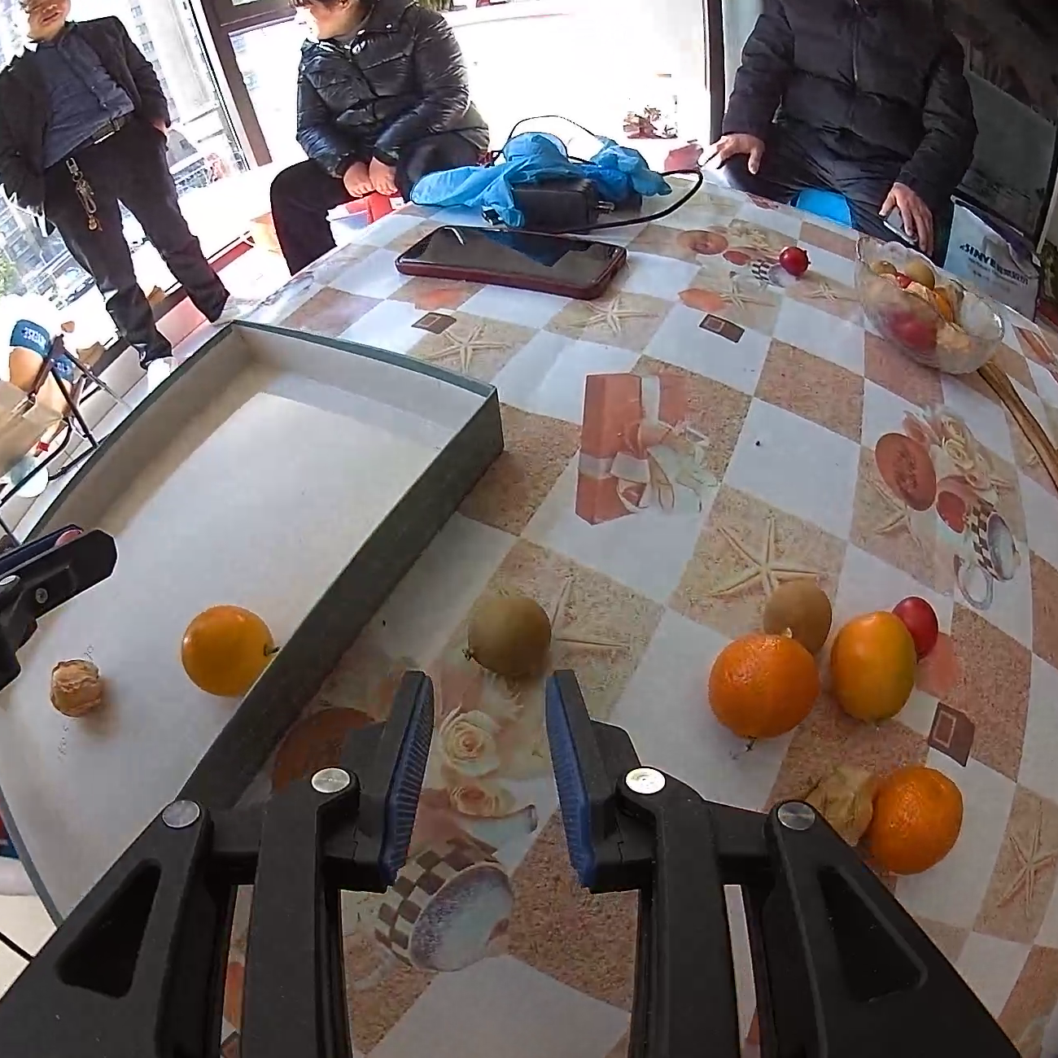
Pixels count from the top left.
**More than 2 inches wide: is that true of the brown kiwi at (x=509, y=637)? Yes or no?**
no

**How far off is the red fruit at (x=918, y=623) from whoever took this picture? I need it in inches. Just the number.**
5.3

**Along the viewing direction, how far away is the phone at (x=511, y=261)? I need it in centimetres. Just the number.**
30.3

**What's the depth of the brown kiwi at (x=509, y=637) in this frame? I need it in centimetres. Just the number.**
15.7

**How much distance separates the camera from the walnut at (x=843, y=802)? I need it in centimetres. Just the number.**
10.7

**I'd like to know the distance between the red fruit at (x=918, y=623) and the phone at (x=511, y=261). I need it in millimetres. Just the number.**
318

